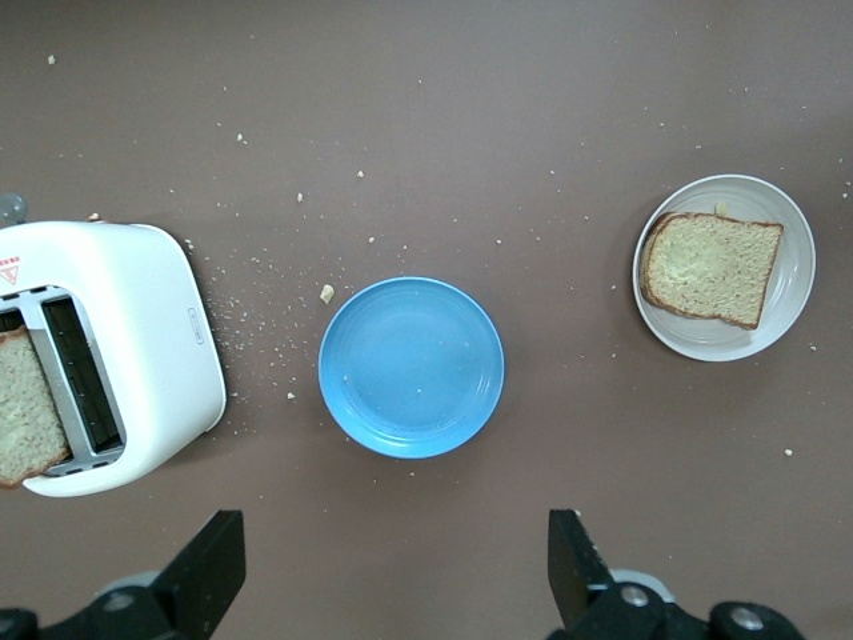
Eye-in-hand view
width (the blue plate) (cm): 19.7
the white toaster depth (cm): 39.9
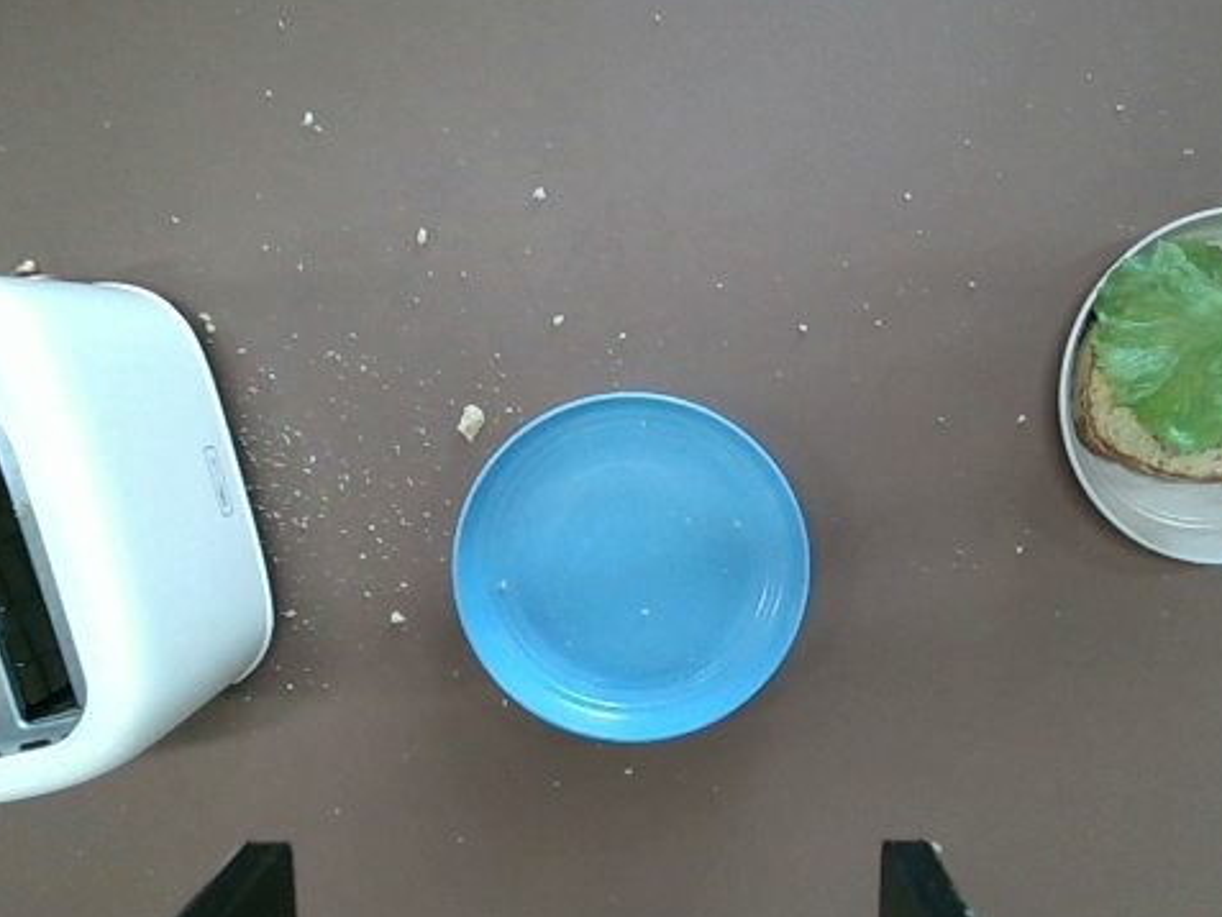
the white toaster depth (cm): 39.7
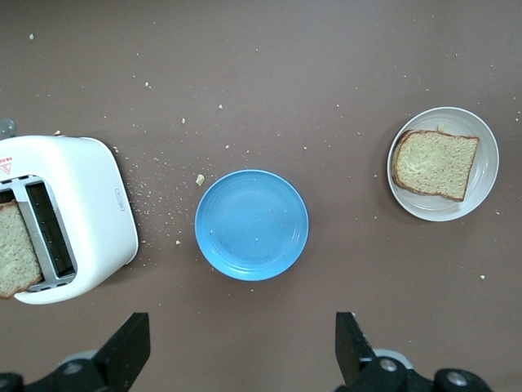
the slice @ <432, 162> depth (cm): 54.7
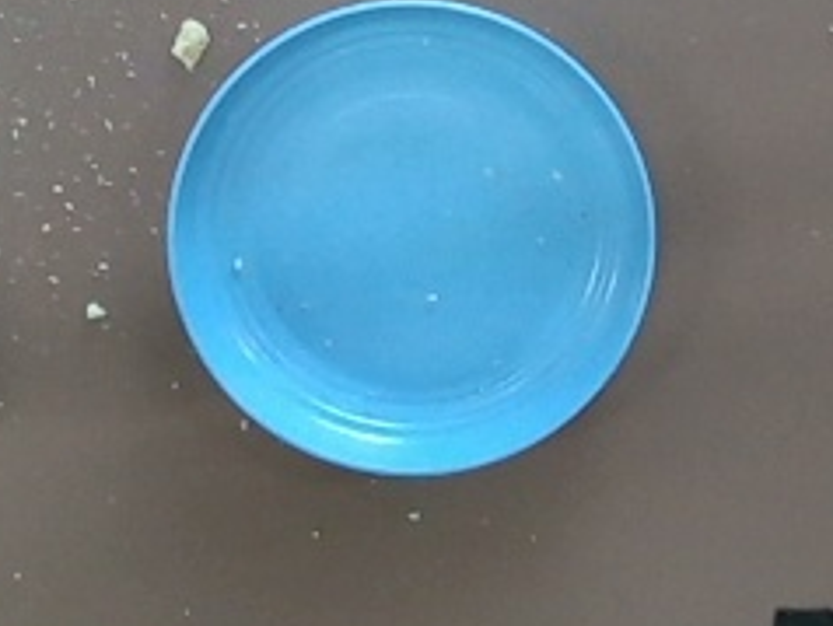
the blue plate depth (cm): 56.5
